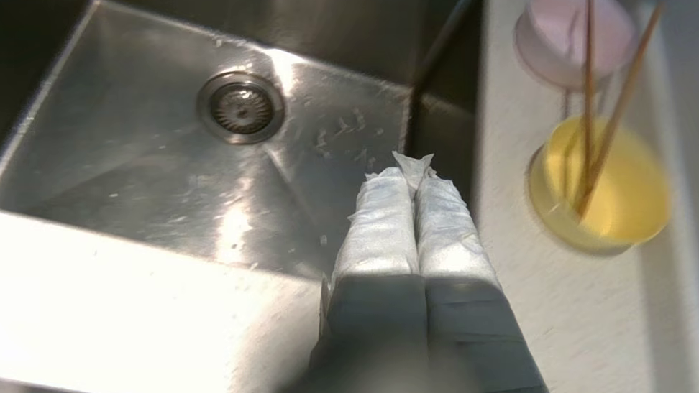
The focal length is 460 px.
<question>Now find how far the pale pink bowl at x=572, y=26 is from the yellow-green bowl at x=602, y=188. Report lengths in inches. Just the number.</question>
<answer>7.3</answer>
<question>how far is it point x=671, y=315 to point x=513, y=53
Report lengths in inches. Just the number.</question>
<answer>11.4</answer>
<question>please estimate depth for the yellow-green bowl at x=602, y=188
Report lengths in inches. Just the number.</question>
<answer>16.5</answer>
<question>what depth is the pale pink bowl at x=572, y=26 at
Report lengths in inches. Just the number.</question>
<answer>19.2</answer>
